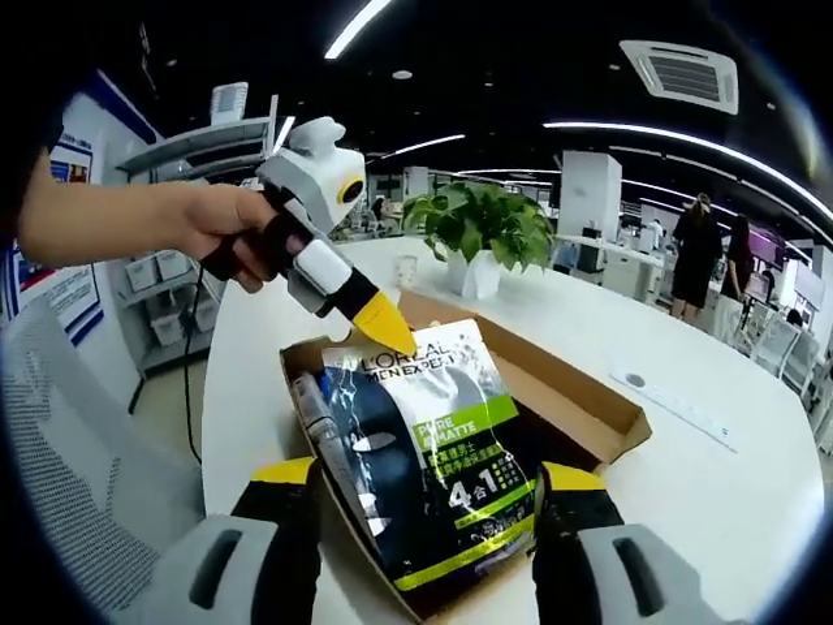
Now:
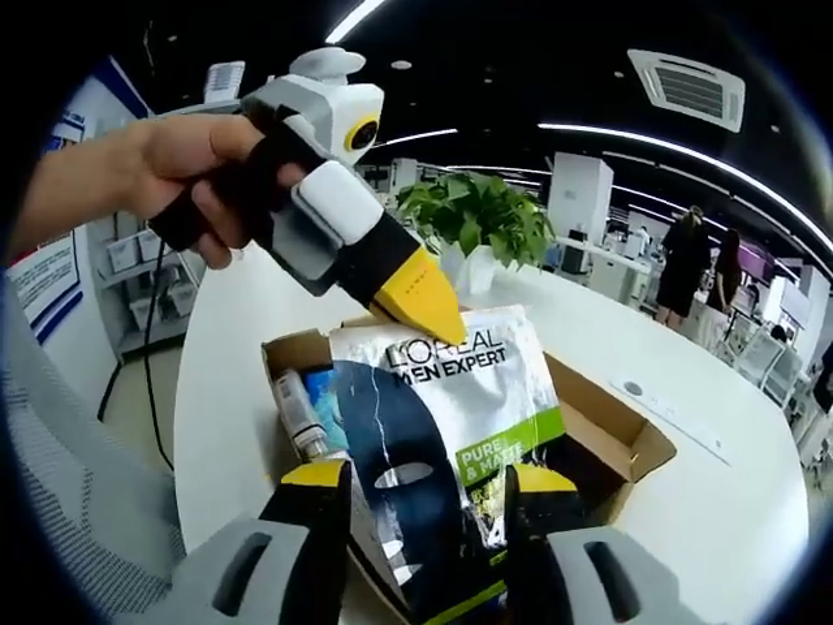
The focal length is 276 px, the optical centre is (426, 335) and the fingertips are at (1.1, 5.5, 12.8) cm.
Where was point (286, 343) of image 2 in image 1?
[302, 348]
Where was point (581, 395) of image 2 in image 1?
[570, 385]
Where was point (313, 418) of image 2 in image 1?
[324, 411]
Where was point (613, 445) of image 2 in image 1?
[599, 430]
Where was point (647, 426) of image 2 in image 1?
[640, 413]
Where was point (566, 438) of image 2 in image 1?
[542, 419]
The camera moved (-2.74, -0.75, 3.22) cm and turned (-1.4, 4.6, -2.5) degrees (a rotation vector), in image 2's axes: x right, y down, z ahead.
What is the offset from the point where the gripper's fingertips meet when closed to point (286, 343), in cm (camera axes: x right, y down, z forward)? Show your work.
In image 1: (302, 348)
Lens distortion: too large to triangulate
Depth ≈ 24.8 cm
Right of the camera ≈ -13.8 cm
Down from the camera ≈ 0.8 cm
Offset = (right, down, depth) - fingertips = (-13.8, 0.8, 24.8) - (1.1, 5.5, 12.8) = (-14.9, -4.7, 12.0) cm
Would closing now pinch that exact spot? no
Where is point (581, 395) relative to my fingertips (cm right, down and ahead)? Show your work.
In image 1: (570, 385)
Lens distortion: too large to triangulate
Depth ≈ 29.2 cm
Right of the camera ≈ 18.8 cm
Down from the camera ≈ 7.3 cm
Offset = (right, down, depth) - fingertips = (18.8, 7.3, 29.2) - (1.1, 5.5, 12.8) = (17.7, 1.8, 16.4) cm
Would closing now pinch that exact spot? no
